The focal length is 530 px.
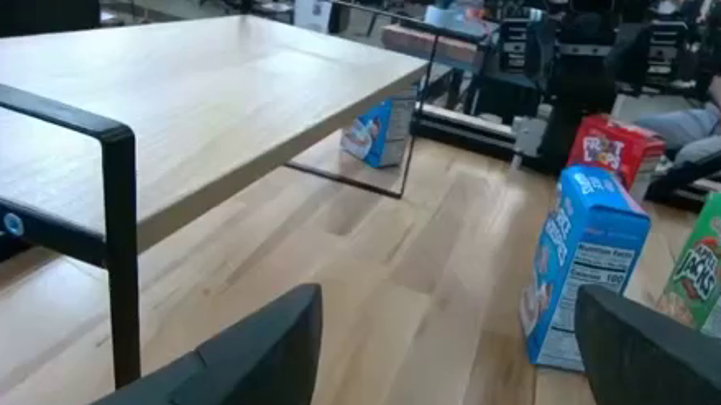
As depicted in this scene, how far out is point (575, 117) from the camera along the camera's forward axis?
0.678m

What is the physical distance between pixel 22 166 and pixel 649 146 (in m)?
0.492

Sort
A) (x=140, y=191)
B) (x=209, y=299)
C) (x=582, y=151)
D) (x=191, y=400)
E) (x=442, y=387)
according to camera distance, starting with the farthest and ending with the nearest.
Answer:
1. (x=582, y=151)
2. (x=209, y=299)
3. (x=442, y=387)
4. (x=140, y=191)
5. (x=191, y=400)

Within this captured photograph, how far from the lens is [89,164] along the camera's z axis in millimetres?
204

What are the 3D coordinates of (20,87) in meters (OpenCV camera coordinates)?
(-0.158, -0.053, 0.263)

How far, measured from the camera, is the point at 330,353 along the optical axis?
343 millimetres

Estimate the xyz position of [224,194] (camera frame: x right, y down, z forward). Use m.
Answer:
(-0.053, -0.003, 0.215)

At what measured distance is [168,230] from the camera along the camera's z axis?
0.614 ft

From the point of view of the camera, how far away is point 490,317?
40.0cm

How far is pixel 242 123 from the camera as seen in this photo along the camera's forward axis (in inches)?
10.59

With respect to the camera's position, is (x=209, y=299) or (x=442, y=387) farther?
(x=209, y=299)

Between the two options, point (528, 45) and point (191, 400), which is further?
point (528, 45)

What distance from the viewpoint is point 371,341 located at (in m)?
0.358

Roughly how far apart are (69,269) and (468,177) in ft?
1.435

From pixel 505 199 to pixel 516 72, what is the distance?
0.471 feet

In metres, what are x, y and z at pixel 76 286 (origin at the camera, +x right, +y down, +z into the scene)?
(-0.188, 0.056, 0.368)

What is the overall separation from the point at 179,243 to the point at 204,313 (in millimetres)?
91

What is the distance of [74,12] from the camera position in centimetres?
321.2

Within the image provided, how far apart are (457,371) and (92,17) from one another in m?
3.605

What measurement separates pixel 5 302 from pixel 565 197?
363mm

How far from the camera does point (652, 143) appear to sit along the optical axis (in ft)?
1.602

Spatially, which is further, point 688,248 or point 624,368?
point 688,248

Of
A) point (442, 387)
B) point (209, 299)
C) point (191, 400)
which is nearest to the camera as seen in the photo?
point (191, 400)
